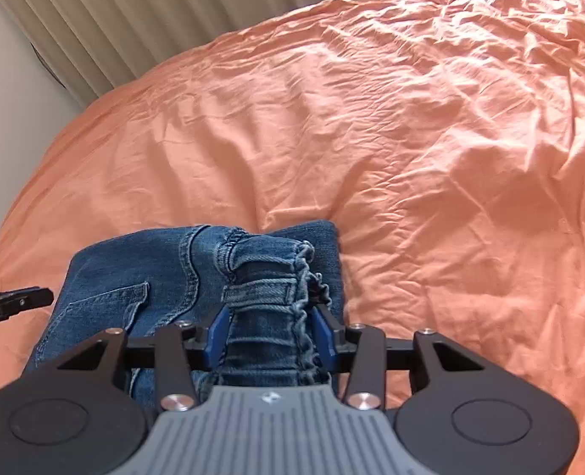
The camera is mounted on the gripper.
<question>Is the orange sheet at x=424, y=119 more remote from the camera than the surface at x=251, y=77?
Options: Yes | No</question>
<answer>No</answer>
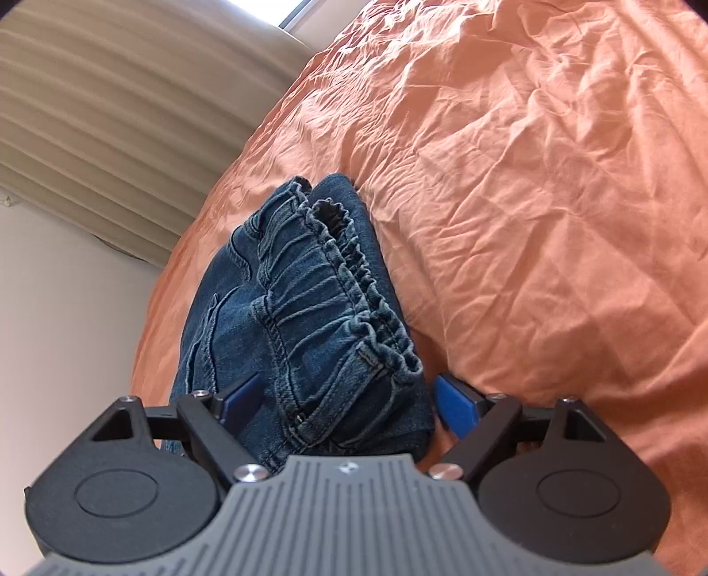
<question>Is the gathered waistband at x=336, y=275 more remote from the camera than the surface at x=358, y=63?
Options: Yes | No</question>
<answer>No</answer>
